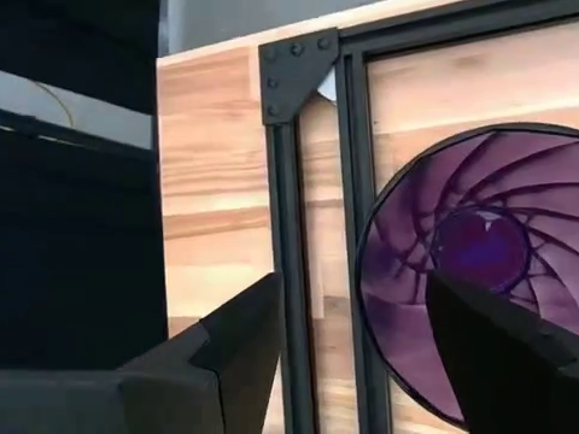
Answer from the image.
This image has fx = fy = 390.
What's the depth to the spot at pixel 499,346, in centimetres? Roughly 6.6 centimetres from the viewpoint.
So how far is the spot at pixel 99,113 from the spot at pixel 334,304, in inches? Just about 41.3 inches.
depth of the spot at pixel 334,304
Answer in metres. About 0.285 metres from the camera.
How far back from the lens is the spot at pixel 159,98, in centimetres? The spot at pixel 159,98 sits about 35.6 centimetres away.
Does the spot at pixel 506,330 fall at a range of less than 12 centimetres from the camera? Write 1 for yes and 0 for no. 1
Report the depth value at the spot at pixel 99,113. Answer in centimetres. 110.9 centimetres or so.
